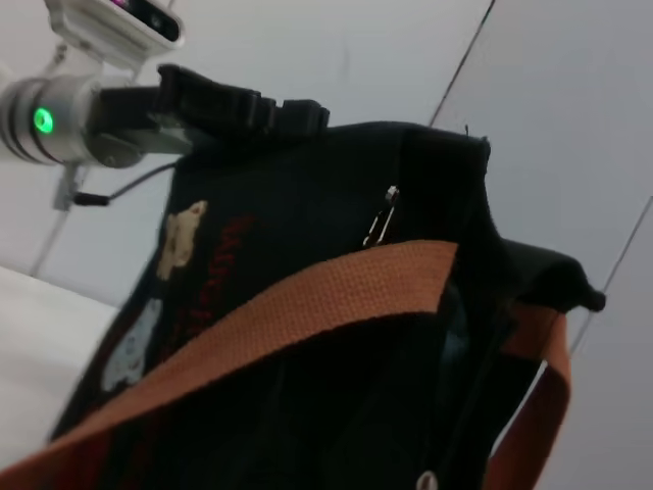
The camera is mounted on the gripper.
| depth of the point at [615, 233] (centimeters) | 62.5 |
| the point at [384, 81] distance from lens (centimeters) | 86.4 |
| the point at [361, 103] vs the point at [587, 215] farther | point at [361, 103] |
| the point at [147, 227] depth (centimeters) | 81.2 |
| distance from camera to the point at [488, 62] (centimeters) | 85.3 |
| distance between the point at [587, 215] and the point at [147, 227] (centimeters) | 53.4 |
